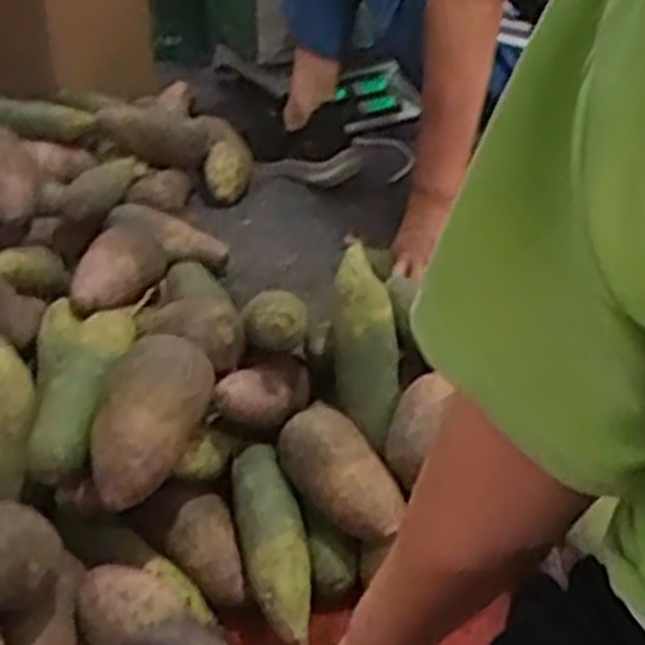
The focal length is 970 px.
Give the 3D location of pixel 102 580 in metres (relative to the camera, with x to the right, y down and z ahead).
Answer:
(-0.167, 0.197, 0.741)

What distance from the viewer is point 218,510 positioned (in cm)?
83.1

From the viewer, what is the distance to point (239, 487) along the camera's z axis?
853 millimetres

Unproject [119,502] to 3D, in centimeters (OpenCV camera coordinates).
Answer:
(-15.6, 13.9, 75.4)

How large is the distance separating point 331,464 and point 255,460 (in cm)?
7.5

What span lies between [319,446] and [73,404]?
0.203m

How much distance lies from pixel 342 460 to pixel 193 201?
26.61 inches

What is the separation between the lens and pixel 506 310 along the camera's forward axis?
1.176 feet

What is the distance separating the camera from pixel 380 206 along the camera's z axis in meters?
1.437

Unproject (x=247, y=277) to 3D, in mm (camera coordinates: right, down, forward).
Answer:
(-97, -58, 1265)

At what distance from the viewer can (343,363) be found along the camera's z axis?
88.1 cm

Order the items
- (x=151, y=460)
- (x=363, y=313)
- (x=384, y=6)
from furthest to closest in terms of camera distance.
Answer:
(x=384, y=6)
(x=363, y=313)
(x=151, y=460)

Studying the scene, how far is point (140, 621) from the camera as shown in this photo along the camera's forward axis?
0.707 m

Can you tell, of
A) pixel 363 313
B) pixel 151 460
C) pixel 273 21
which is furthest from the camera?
pixel 273 21

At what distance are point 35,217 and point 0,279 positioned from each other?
0.890 feet

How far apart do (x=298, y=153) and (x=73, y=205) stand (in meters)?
0.347

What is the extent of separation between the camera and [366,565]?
79.5cm

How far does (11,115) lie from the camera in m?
1.397

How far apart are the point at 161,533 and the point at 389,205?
2.508 ft

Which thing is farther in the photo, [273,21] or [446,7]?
[273,21]

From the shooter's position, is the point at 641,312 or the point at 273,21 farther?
the point at 273,21

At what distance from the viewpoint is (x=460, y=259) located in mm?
362
